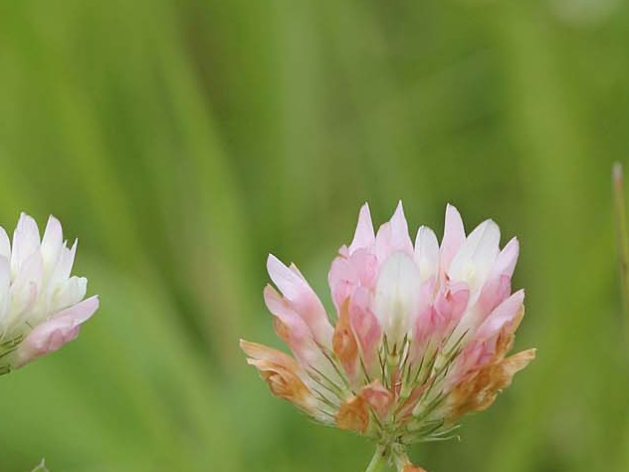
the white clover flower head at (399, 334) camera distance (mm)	215
